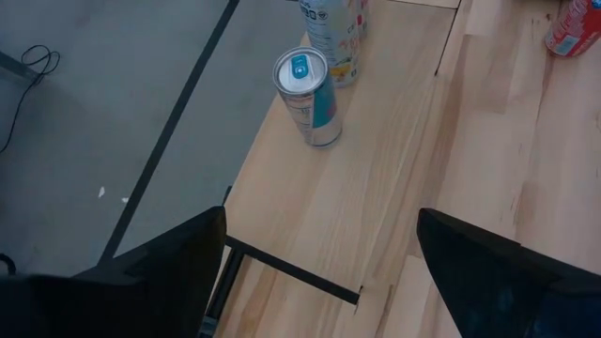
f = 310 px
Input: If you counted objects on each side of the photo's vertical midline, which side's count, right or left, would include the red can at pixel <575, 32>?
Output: right
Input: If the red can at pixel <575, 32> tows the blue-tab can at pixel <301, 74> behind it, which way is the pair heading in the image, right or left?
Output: right
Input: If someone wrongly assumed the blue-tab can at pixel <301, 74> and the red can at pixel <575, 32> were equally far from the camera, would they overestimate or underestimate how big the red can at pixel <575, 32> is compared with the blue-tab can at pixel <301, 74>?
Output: underestimate
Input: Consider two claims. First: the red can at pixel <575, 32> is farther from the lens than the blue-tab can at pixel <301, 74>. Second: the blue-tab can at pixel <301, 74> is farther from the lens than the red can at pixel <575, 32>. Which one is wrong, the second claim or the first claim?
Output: the second claim
